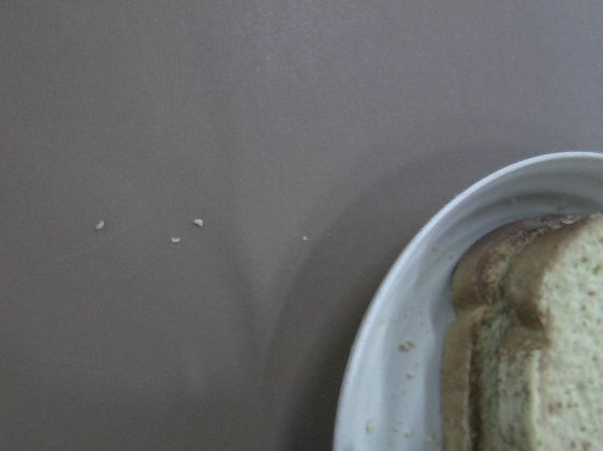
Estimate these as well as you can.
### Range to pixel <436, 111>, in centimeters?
Approximately 19.1 cm.

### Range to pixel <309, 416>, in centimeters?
Approximately 16.2 cm.

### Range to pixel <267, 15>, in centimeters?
Approximately 17.5 cm.

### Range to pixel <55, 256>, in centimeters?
Approximately 14.5 cm.

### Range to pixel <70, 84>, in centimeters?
Approximately 15.2 cm.

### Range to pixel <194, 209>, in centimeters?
Approximately 15.9 cm.

